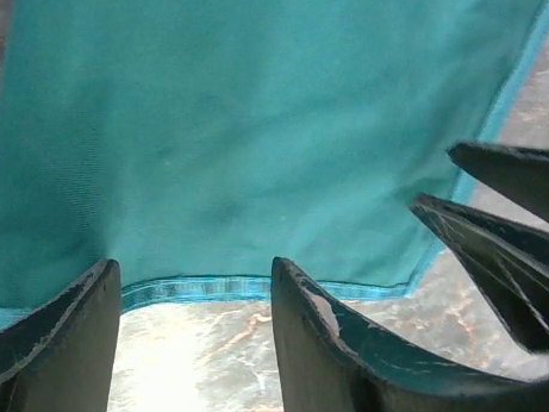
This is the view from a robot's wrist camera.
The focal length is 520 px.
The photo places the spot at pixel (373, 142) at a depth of 232 millimeters.
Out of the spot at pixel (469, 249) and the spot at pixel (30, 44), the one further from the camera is the spot at pixel (469, 249).
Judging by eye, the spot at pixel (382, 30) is 208 millimeters from the camera.
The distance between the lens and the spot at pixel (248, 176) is 197 millimeters.
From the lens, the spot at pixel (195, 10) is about 156 millimeters away.
